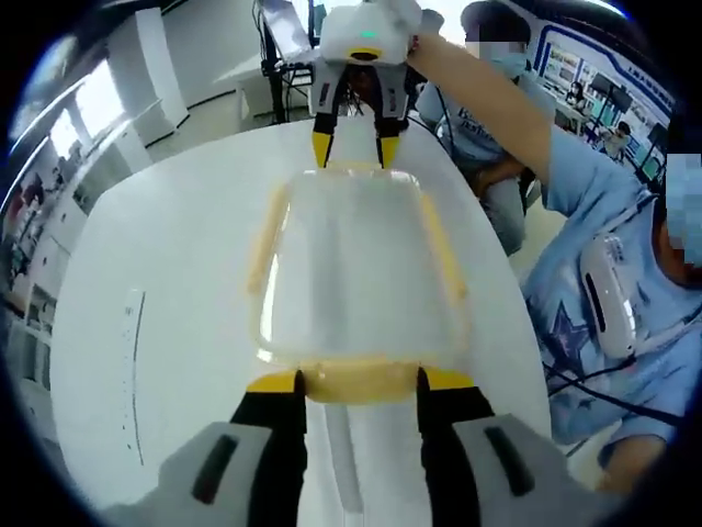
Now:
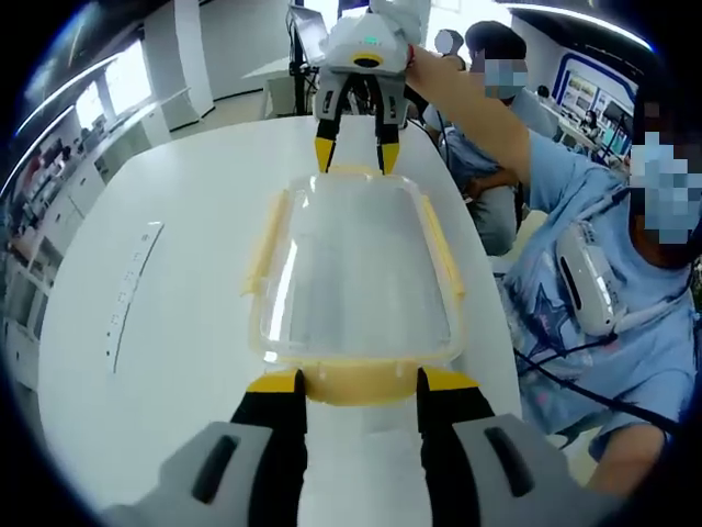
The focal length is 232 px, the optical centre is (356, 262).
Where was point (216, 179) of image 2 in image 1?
[192, 222]
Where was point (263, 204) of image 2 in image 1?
[253, 258]
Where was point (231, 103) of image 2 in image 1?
[206, 109]
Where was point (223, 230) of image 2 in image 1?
[211, 298]
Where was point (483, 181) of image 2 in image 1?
[487, 175]
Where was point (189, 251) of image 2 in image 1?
[178, 329]
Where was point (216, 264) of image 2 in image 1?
[214, 347]
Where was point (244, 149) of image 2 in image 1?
[219, 176]
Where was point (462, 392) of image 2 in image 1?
on the gripper
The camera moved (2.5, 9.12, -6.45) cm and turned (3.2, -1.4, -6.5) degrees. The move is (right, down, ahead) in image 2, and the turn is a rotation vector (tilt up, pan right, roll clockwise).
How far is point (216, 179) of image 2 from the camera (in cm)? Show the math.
Same point in image 1: (192, 222)
Lens distortion: too large to triangulate
Depth by eye ~ 39.9 cm
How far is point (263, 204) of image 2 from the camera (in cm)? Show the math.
Same point in image 1: (253, 258)
Lens distortion: too large to triangulate
Depth by eye ~ 35.2 cm
